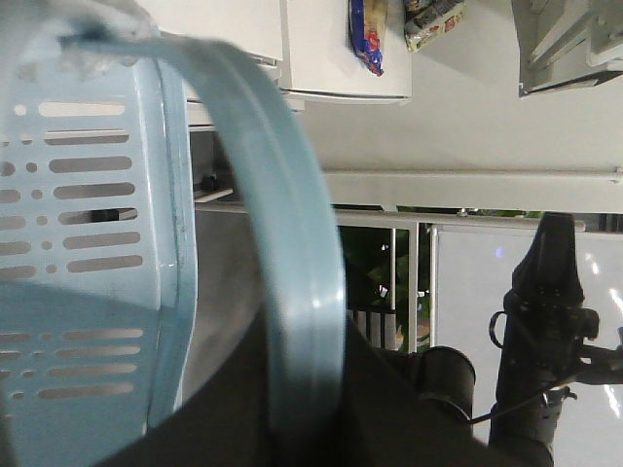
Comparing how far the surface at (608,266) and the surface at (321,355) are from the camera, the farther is the surface at (608,266).
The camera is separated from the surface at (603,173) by 1284mm.
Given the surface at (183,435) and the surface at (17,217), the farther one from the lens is the surface at (17,217).
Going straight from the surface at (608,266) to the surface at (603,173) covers 330mm.
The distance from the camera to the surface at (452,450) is 64mm.
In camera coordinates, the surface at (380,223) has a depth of 1204mm.
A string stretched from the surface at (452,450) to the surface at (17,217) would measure 279mm.
